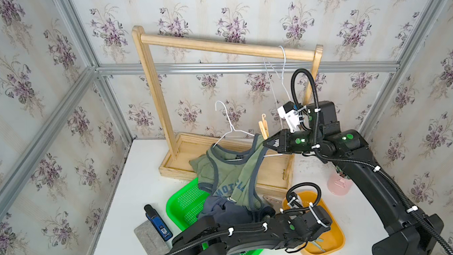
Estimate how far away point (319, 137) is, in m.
0.590
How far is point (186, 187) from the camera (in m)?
0.938
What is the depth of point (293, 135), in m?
0.671
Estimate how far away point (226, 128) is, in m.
1.228
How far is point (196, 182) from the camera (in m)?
0.947
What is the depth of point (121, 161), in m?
1.195
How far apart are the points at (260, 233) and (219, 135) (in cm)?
77.7
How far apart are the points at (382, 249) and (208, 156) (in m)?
0.672
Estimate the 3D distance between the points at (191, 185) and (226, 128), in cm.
40.2
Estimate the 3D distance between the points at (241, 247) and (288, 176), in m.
0.576
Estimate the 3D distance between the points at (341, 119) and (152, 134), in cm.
95.7
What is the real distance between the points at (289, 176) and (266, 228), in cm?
50.3
